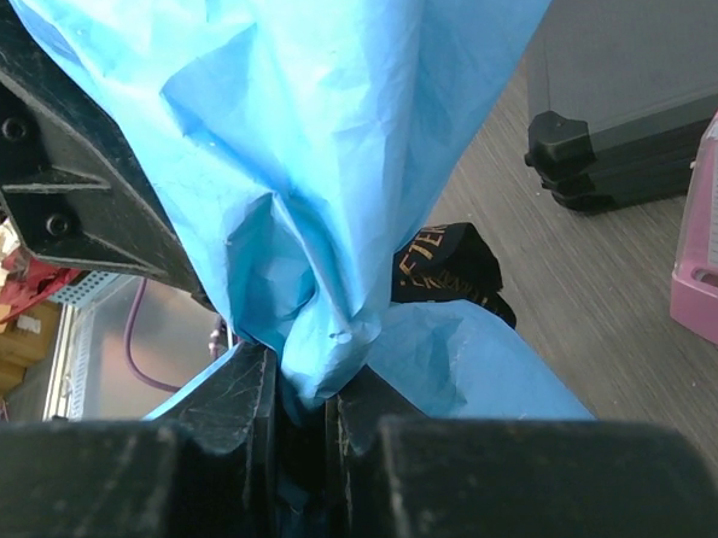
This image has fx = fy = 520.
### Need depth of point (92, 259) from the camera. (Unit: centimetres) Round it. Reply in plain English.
Along the camera's viewing axis, point (92, 259) is 15 centimetres out.

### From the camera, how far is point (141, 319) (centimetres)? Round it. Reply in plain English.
The range from the camera to point (141, 319) is 87 centimetres.

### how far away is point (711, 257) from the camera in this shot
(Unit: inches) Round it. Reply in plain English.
Looking through the camera, point (711, 257) is about 14 inches away.

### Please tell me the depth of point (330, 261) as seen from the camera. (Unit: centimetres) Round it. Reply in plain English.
The camera sees point (330, 261) at a depth of 8 centimetres.

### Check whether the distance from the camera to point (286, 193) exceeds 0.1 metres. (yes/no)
no

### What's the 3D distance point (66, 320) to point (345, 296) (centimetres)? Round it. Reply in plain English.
A string stretched from point (66, 320) to point (345, 296) would measure 113 centimetres.

